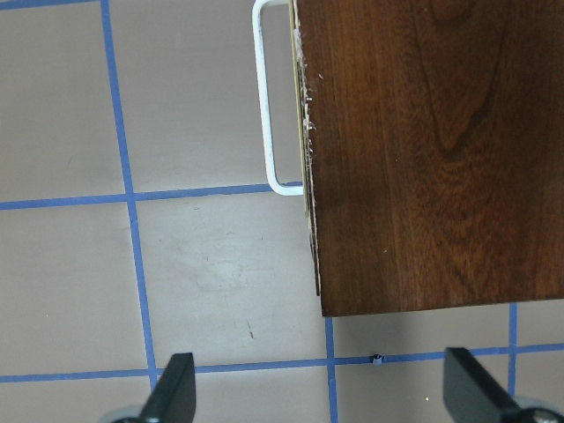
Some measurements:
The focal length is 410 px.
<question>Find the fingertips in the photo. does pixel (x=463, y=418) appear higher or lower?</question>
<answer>Lower.</answer>
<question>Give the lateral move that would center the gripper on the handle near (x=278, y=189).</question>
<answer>Left by 19 mm.</answer>
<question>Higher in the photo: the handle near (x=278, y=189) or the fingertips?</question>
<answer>The handle near (x=278, y=189).</answer>
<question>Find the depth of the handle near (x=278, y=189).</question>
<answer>About 352 mm.</answer>
